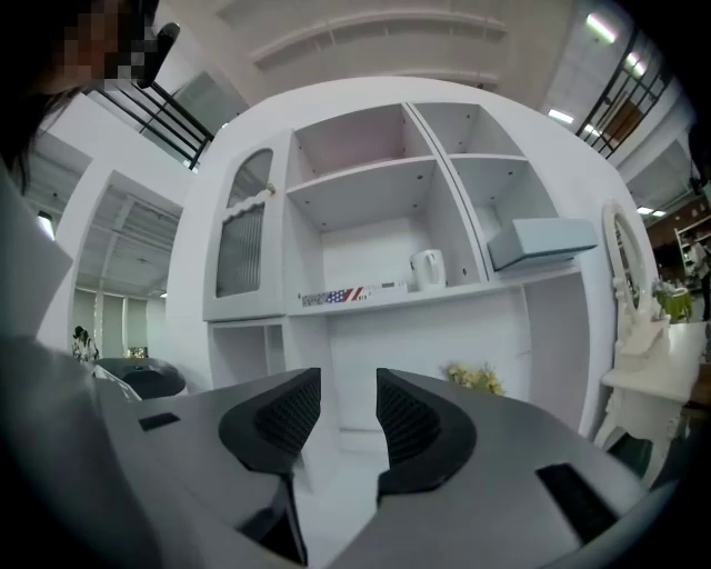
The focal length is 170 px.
Q1. Report the depth value at the cup at x=428, y=268. [cm] Round it.
A1. approximately 35cm

Q2. Is the distance from the camera to the spot at x=266, y=255 greater than the distance to the spot at x=314, y=263?
A2. no

Q3. What's the depth of the spot at x=301, y=242 in this frame, in cm? Round it.
A3. approximately 47cm

Q4. what's the real distance the cup at x=428, y=268 to the spot at x=301, y=242
[cm] Round it.
A4. approximately 35cm

Q5. what depth is the spot at x=447, y=316 at
[cm] Round it.
A5. approximately 49cm

Q6. Find which of the spot at x=490, y=246 and the spot at x=324, y=280 lies farther from the camera.
A6. the spot at x=324, y=280

